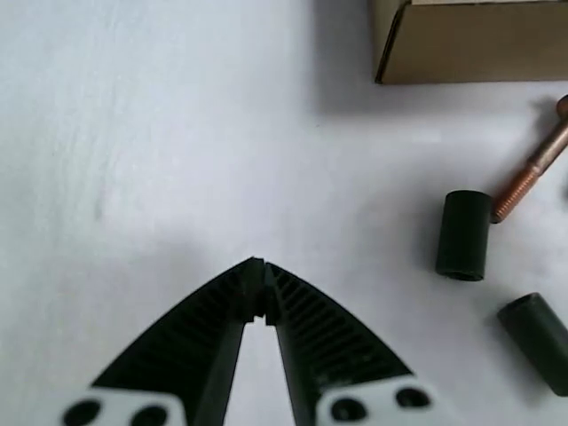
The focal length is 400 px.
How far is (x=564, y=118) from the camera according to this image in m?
0.18

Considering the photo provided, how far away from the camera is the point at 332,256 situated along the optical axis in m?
0.17

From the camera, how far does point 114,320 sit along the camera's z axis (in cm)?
16.5

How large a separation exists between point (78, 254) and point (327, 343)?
12.9cm

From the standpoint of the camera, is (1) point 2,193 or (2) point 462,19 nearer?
(2) point 462,19

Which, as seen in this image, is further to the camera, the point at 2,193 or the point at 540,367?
the point at 2,193

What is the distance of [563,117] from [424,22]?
0.258 ft

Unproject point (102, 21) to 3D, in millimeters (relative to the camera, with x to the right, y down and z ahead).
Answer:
(-100, -106, 222)

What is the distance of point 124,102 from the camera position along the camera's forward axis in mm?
203

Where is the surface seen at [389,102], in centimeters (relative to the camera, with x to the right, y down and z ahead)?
(5.1, -5.4, 19.7)

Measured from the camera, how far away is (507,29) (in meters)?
0.16

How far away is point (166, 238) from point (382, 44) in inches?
5.08

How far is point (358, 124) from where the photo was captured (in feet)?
0.63

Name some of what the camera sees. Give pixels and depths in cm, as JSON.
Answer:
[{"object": "loose sleeve", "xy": [464, 235], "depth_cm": 15.6}, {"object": "loose bolt", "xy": [531, 169], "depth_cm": 17.1}]

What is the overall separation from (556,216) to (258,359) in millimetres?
140

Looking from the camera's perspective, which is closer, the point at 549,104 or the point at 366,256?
the point at 366,256

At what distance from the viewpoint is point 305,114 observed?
19.6 cm

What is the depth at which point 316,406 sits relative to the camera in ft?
0.25
